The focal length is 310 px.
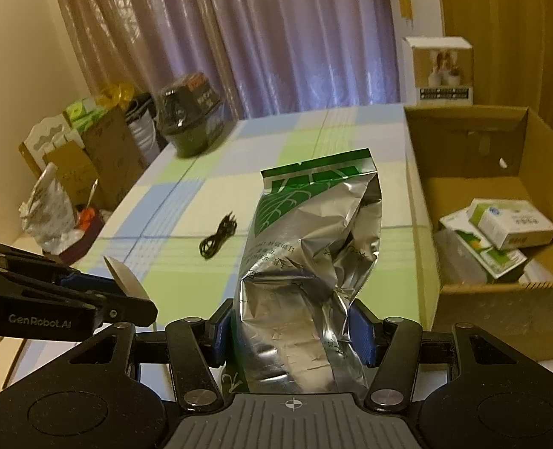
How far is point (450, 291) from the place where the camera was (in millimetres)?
182

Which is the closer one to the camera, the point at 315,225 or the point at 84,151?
the point at 315,225

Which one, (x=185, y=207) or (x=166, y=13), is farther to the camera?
(x=166, y=13)

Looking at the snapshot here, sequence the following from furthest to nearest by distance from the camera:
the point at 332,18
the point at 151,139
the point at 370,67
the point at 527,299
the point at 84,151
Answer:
the point at 151,139, the point at 370,67, the point at 332,18, the point at 84,151, the point at 527,299

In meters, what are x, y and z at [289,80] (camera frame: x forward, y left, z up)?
(1.557, -0.062, 0.752)

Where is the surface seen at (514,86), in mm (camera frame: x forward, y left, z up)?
(610, -617, 369)

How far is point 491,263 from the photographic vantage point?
291 millimetres

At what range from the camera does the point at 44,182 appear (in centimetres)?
101.5

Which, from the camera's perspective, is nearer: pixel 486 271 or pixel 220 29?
pixel 486 271

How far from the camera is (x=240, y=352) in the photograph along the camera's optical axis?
0.363 feet

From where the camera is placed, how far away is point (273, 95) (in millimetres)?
1587

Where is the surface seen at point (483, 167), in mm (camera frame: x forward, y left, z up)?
(433, -332, 94)

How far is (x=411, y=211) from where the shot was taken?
0.43 metres

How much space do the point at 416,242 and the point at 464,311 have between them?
0.611 feet

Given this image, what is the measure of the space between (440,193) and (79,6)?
2131mm

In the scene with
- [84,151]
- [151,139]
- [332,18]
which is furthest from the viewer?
[151,139]

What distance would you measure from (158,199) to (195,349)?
60.6 centimetres

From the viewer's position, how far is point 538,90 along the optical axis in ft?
1.94

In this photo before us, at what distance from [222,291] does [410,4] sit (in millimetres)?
1044

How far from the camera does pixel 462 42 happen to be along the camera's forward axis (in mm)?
492

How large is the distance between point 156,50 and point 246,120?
1.09 meters

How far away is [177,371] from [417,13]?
3.524 ft

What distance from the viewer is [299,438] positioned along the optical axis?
0.151 feet
